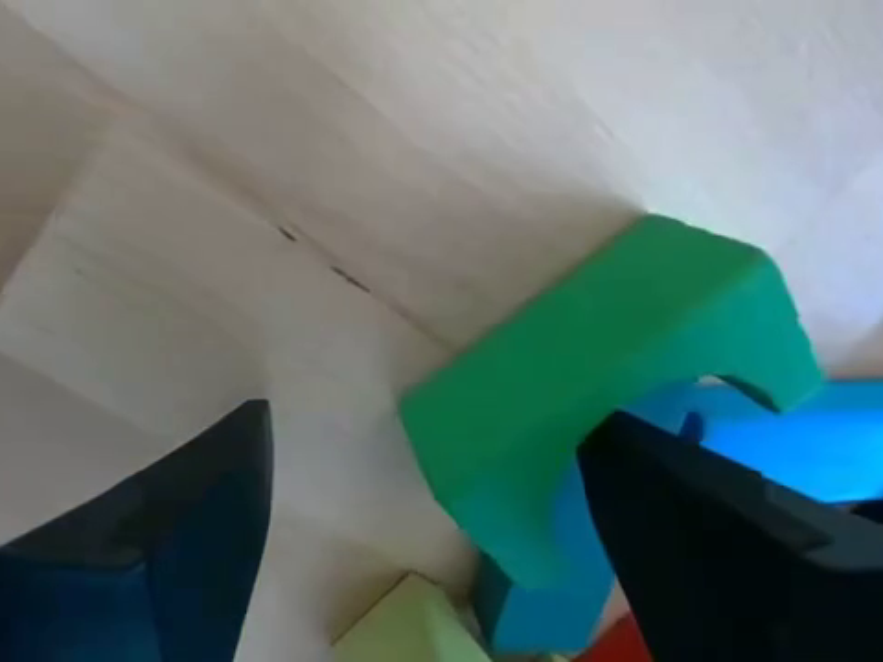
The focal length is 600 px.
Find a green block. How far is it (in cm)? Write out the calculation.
Location: (598, 398)
Edges: (453, 517), (773, 264)
Apparent size = √((773 − 453)² + (517 − 264)²) = 408 px
Physical size ≈ 6.1 cm
Distance from the camera = focal length × physical size ÷ apparent size = 600 × 6.1 ÷ 408 = 9.0 cm
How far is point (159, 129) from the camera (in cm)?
9.3
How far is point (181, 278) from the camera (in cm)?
10.3
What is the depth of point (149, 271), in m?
0.10
